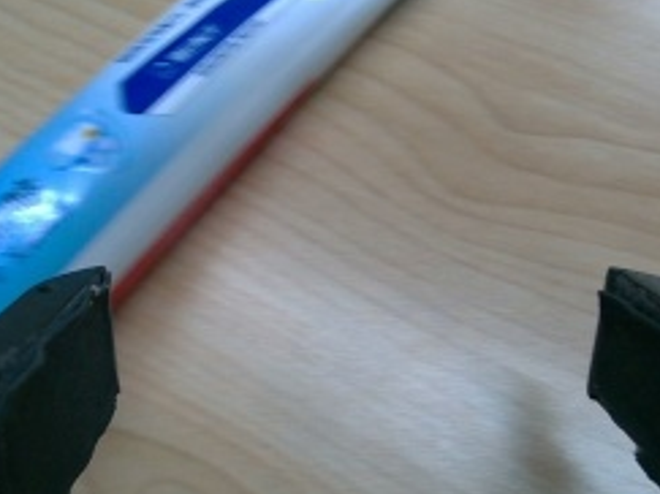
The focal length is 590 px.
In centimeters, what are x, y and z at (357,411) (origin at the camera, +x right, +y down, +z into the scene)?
(0.6, 3.5, 12.5)

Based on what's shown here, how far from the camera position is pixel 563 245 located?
14.0cm

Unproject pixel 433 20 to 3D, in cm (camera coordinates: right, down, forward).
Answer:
(3.0, -6.7, 17.7)

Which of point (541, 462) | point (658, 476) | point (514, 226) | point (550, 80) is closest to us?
point (658, 476)

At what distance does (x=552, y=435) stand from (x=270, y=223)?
0.260ft

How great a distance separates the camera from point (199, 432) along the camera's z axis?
124mm

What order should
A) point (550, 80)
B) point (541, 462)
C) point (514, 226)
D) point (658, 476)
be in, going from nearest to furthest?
point (658, 476)
point (541, 462)
point (514, 226)
point (550, 80)

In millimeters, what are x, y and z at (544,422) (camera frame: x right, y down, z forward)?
(44, 36, 121)

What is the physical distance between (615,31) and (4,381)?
175 mm

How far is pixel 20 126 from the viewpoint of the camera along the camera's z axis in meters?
0.17

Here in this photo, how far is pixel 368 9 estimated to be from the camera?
0.538 ft

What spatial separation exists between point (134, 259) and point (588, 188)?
108 millimetres

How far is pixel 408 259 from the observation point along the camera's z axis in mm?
141

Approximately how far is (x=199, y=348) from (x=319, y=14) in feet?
0.29

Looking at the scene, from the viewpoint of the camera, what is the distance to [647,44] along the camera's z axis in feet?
0.55

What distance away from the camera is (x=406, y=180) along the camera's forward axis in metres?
0.15

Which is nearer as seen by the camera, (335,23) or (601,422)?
(601,422)

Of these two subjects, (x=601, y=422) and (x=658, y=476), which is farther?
(x=601, y=422)

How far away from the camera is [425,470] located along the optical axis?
118 mm

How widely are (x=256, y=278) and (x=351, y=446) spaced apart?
0.04m

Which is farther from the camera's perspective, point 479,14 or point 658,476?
point 479,14

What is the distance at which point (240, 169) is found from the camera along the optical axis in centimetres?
15.6

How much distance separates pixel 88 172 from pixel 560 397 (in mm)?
108
